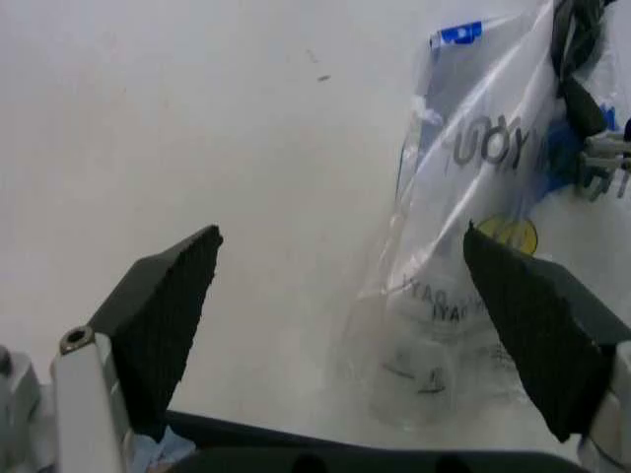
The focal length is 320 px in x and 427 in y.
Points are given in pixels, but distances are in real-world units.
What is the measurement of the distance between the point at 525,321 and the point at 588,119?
33.0cm

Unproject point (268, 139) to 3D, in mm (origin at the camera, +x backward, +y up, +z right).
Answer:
(-334, 77, -47)

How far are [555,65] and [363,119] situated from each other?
7.28 inches

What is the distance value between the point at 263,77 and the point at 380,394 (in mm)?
287

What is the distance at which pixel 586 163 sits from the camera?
1.118 feet

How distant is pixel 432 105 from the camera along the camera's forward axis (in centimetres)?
33.0

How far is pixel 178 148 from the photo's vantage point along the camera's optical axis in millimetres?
330

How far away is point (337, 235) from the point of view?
14.56 inches

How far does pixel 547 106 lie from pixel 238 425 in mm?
446

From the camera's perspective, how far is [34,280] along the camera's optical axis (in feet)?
1.18

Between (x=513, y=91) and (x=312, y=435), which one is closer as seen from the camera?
(x=513, y=91)

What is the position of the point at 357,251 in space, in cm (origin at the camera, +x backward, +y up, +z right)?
(-37.7, -1.2, 5.1)

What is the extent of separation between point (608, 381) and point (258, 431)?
0.42m

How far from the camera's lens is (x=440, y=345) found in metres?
0.34

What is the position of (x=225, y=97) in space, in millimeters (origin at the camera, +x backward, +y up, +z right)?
(-319, 106, -88)

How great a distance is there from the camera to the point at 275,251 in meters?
0.37

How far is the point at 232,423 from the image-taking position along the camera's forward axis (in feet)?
1.38

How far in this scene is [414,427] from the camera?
1.240 ft

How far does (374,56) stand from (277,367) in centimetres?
29.9

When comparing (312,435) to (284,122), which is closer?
(284,122)
